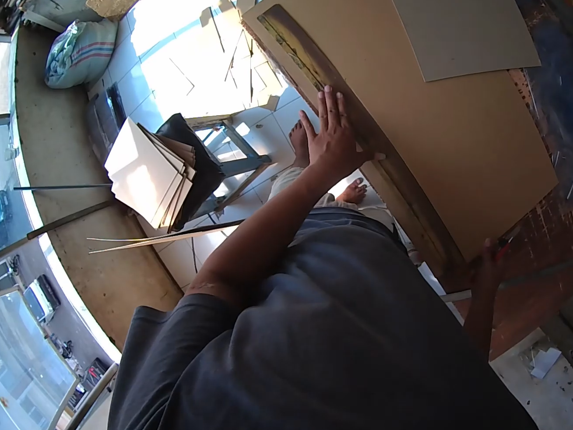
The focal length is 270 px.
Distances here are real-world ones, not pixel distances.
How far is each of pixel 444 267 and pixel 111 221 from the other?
78.21 inches

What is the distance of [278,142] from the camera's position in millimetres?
1438

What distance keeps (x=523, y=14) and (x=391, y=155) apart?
558mm

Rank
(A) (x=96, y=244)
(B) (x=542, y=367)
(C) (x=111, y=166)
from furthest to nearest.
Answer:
(A) (x=96, y=244) → (C) (x=111, y=166) → (B) (x=542, y=367)

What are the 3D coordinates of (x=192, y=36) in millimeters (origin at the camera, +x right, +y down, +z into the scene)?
(-654, -1096, 1350)

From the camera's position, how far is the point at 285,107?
1388 millimetres

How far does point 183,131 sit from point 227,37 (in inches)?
31.51

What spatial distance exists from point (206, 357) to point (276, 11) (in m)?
0.621

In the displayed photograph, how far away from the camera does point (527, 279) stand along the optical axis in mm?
500

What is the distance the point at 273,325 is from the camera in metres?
0.216

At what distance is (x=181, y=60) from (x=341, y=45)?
4.580ft

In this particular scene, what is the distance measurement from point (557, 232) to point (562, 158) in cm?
21.0

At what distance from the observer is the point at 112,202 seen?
1599mm

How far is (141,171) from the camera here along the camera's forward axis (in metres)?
0.891

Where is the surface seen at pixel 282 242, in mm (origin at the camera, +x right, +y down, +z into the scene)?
(-6, 41, 404)

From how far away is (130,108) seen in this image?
5.399ft

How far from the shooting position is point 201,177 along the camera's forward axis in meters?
0.972

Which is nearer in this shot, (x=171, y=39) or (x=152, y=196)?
(x=152, y=196)

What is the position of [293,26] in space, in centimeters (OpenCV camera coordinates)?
(-0.6, -39.6, 46.9)

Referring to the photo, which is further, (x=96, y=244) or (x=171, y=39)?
(x=96, y=244)

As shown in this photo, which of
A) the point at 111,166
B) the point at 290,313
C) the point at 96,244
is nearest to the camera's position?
the point at 290,313

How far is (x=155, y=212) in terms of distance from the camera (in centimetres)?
90.3

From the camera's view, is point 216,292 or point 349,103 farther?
point 349,103
